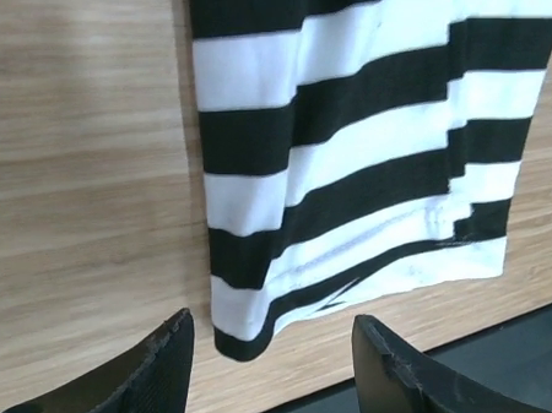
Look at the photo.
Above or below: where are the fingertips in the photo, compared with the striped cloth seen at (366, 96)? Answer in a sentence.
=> The fingertips appear below the striped cloth seen at (366, 96) in the photo.
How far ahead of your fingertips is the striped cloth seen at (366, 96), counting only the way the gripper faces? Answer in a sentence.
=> That'd be 0.066 m.
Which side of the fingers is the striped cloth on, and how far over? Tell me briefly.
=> Roughly 0.031 m right.
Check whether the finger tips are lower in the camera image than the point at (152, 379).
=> No.
